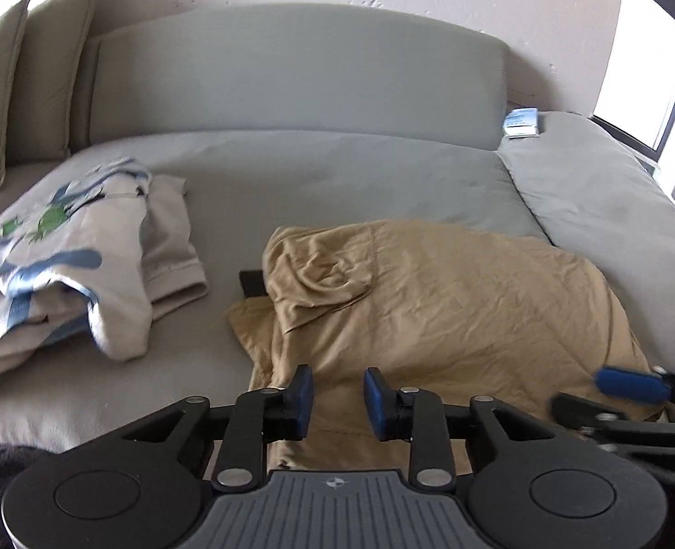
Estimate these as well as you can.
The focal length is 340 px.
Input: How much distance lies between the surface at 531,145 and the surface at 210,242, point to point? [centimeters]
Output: About 52.7 centimeters.
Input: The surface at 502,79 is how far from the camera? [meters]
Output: About 0.526 meters.
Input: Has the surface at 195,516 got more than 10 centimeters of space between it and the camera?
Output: No.
